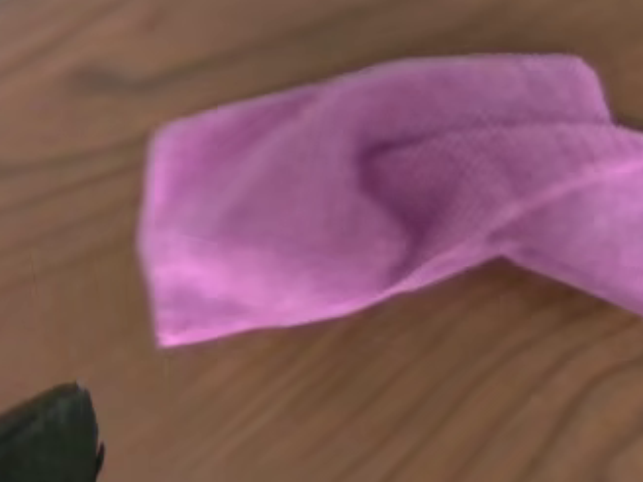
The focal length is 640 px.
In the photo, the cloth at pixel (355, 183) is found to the left of the gripper.
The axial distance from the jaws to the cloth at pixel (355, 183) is 14.4 cm.
